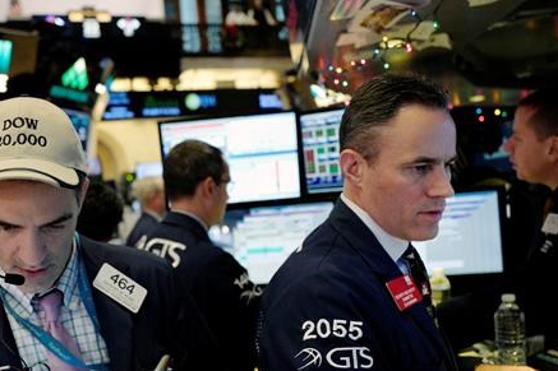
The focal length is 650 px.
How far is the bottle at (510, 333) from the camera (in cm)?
134.7
